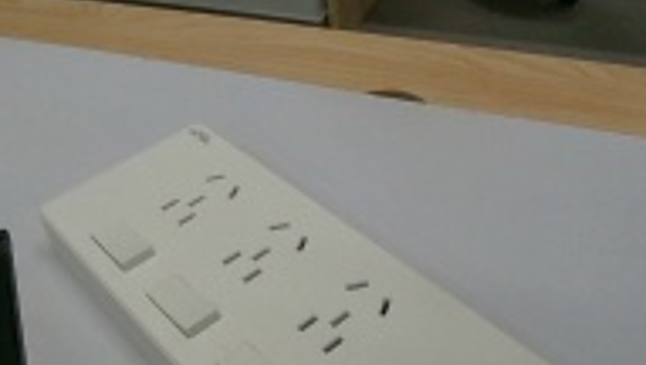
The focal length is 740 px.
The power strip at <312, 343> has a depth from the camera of 23.7cm.
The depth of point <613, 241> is 29.6cm.
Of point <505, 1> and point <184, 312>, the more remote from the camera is point <505, 1>.
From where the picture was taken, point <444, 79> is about 43.7cm away.
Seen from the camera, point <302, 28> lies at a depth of 50.1cm.
